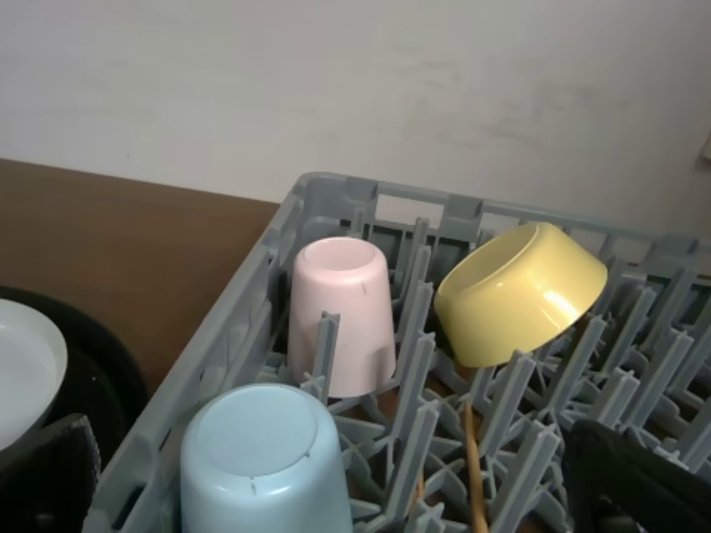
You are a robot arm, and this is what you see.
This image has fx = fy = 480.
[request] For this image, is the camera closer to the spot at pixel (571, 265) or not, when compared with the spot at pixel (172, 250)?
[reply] yes
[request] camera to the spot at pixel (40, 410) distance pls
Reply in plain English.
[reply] Seen from the camera, the spot at pixel (40, 410) lies at a depth of 27.8cm.
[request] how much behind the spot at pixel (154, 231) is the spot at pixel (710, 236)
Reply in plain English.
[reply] Measured from the camera, the spot at pixel (710, 236) sits behind the spot at pixel (154, 231) by 8.5cm.
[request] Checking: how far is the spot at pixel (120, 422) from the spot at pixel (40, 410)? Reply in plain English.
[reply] The spot at pixel (120, 422) and the spot at pixel (40, 410) are 4.8cm apart.
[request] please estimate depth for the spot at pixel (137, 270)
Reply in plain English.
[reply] The depth at the spot at pixel (137, 270) is 44.4cm.
